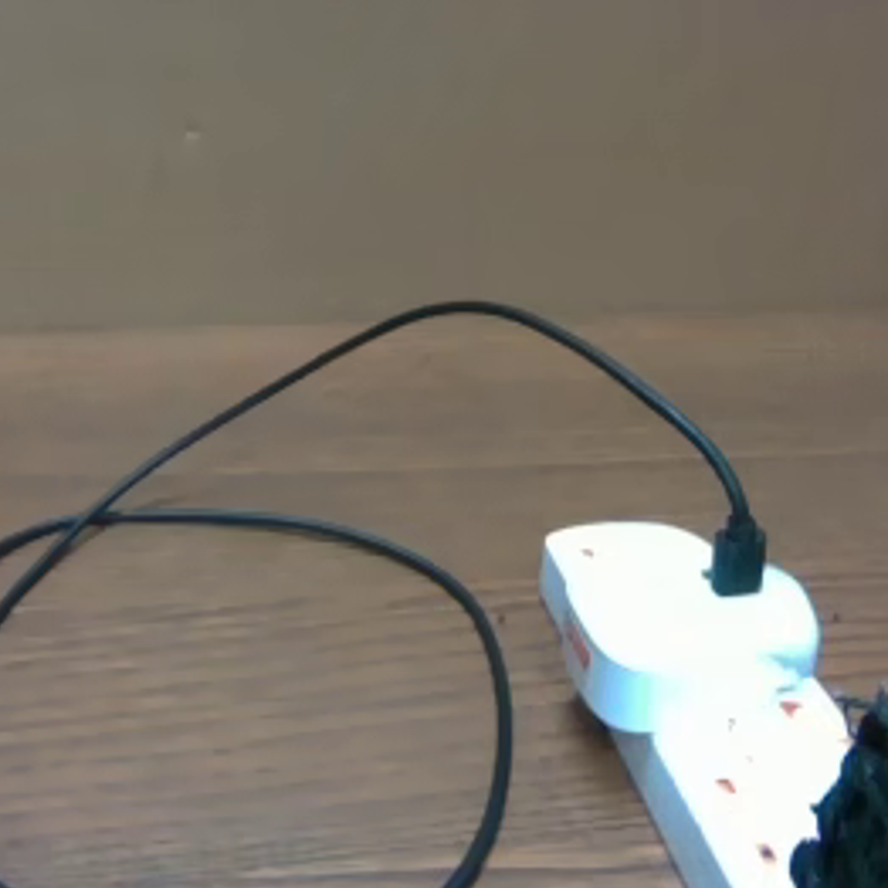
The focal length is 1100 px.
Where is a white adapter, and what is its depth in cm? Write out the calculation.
Pixel: (686, 659)
Edges: (631, 772), (828, 701)
Apparent span = √((828 − 631)² + (772 − 701)²) = 209 px
Actual span ≈ 6.1 cm
Distance from the camera = focal length × actual span ÷ apparent span = 1100 × 6.1 ÷ 209 = 32.1 cm
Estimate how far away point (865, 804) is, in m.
0.09
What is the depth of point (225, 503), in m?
0.47
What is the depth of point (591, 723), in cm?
35.3
